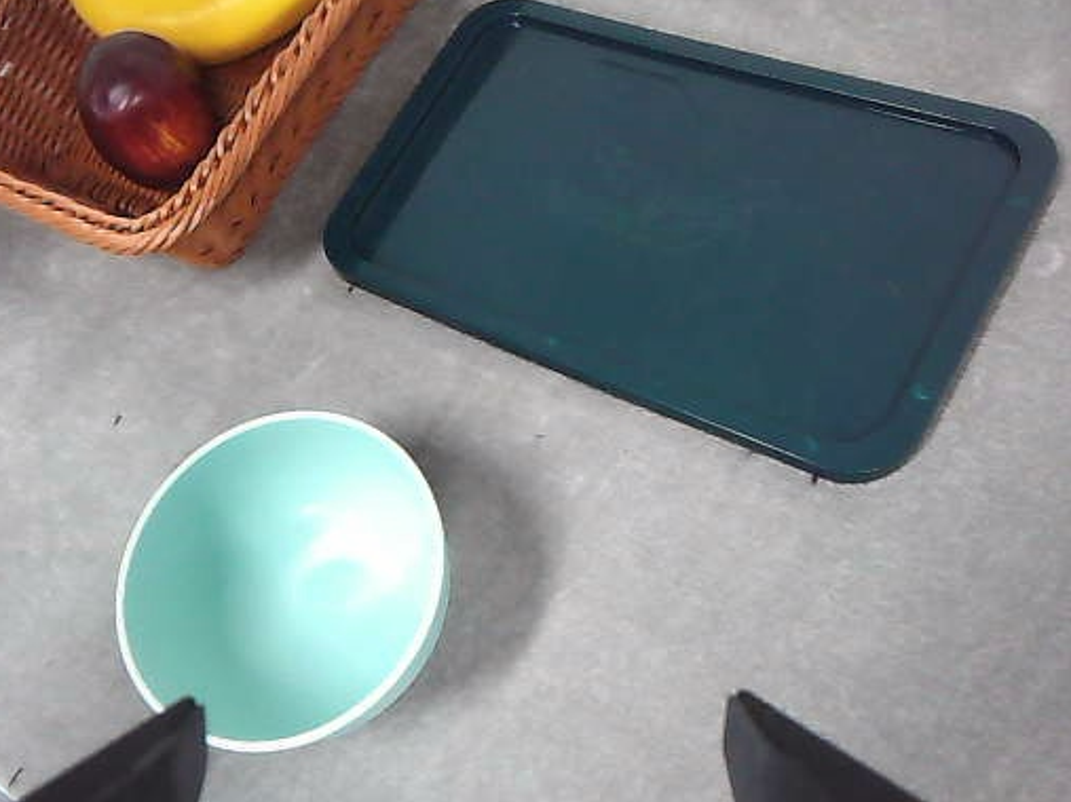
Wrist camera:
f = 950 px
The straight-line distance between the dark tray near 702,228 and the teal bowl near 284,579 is 22.1 centimetres.
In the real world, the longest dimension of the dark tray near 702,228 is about 27.5 centimetres.
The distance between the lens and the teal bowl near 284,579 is 38.2 centimetres.
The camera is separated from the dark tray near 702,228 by 38.8 centimetres.
